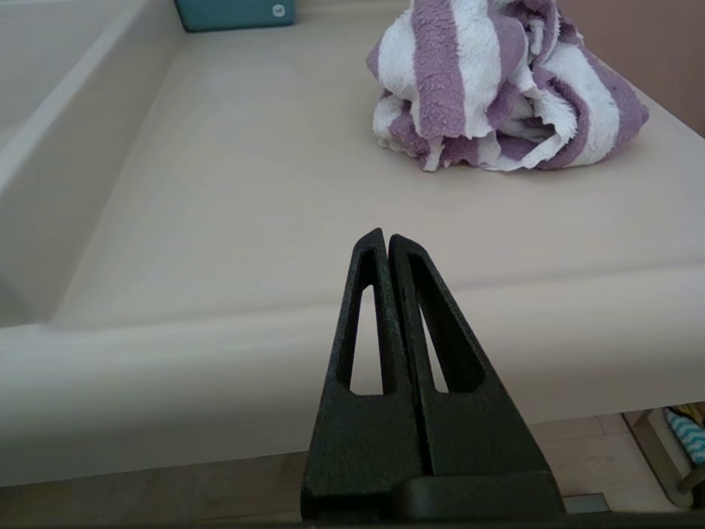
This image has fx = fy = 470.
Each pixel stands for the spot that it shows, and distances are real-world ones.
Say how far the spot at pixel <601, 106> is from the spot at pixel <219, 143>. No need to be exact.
My estimate is 0.22 meters.
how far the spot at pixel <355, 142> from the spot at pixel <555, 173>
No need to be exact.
I get 0.12 meters.
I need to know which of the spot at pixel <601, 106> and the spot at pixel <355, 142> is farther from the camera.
Farther: the spot at pixel <355, 142>
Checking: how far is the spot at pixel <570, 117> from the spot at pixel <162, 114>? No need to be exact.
Around 0.26 meters.
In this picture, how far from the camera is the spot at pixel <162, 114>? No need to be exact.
Around 0.33 meters.
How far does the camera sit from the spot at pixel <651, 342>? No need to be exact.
Its depth is about 0.19 meters.
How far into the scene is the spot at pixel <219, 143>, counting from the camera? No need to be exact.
That's 0.30 meters.
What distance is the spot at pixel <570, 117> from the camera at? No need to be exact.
About 0.24 meters from the camera.
